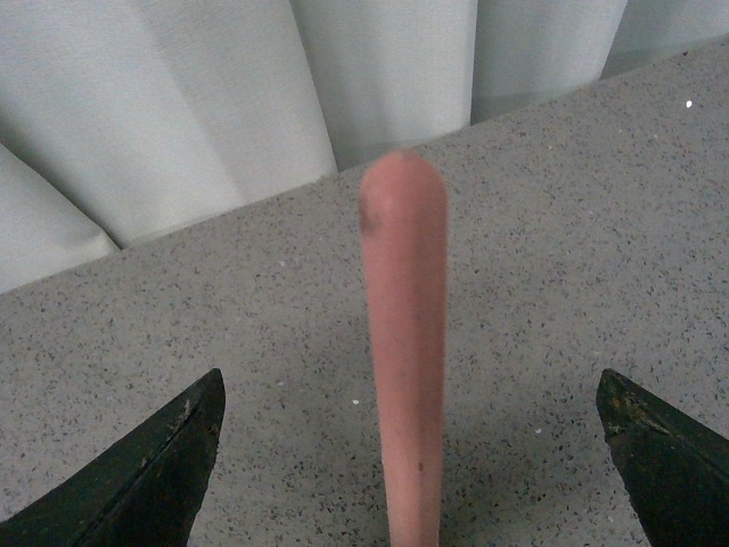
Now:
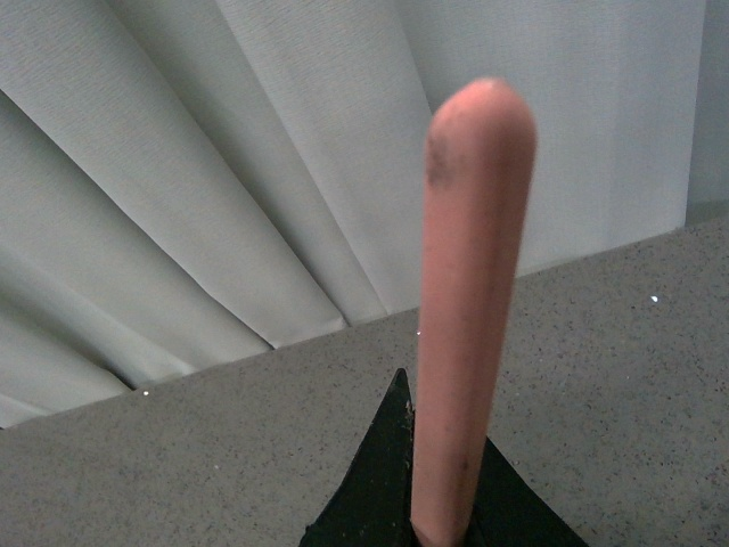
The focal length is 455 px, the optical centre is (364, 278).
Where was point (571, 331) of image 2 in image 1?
[183, 309]
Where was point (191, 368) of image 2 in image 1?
out of view
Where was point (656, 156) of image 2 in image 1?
[247, 87]
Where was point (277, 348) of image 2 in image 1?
out of view
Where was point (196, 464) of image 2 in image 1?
out of view
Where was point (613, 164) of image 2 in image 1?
[188, 95]
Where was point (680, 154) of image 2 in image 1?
[282, 85]
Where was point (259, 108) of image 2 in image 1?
out of view
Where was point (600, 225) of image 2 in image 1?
[219, 174]
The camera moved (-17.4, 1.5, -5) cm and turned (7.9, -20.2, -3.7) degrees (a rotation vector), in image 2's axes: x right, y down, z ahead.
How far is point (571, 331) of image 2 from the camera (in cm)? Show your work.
In image 1: (183, 309)
Lens distortion: small
Without the rotation = (183, 309) rotated by (-7.9, 20.2, 3.7) degrees = (347, 363)
Shift in x = 347 - 571 = -224 px
Pixels from centre = 347 - 364 = -17 px
Depth = (focal length * move right - pixels from centre * move ahead) / shift = (455 * (-17.4) - (-17) * (-5)) / (-224) = (-7917 - 85) / (-224) = -8002 / (-224) = 35.7 cm
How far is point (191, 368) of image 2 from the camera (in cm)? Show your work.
In image 1: out of view, so can't triangulate
Depth: about 48.2 cm
